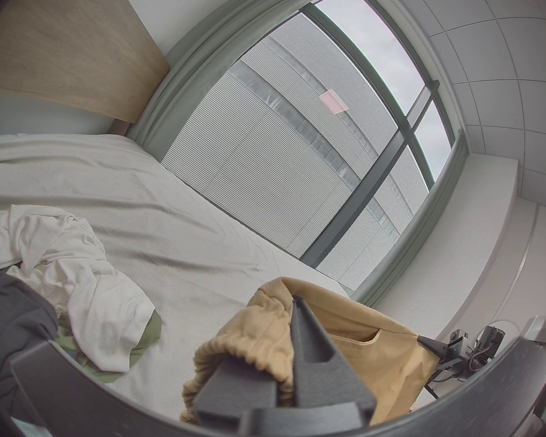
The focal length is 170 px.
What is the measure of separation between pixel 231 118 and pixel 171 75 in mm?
449

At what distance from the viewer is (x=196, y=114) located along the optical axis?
91.1 centimetres

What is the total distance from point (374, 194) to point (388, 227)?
1.481 ft

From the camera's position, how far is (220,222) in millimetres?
832

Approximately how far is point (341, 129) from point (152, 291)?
1458 millimetres

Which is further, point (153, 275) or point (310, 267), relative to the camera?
point (310, 267)

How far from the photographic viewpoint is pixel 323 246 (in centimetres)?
136.9

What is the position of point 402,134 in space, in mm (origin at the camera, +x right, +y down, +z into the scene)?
(1228, -785, 1241)

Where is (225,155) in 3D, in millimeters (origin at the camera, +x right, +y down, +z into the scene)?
(-311, -406, 1040)

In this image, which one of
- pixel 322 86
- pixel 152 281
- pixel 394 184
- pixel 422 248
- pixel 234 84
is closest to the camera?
pixel 152 281

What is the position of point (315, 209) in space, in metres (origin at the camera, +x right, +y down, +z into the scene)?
(0.344, -0.070, 1.345)

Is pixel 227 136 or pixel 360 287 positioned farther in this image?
pixel 360 287

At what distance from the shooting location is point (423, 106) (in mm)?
1133

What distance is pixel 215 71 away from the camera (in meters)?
0.716

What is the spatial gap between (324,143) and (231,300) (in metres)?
1.202

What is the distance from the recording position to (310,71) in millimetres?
977

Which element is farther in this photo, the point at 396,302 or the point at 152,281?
the point at 396,302

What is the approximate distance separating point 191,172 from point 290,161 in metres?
0.676

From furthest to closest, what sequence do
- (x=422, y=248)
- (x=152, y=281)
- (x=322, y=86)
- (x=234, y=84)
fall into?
(x=422, y=248) > (x=322, y=86) > (x=234, y=84) > (x=152, y=281)

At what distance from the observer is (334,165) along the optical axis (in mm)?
1265

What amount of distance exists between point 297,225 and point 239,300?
0.963m

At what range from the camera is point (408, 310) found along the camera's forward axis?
4.348ft

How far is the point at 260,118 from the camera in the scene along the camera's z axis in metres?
1.020
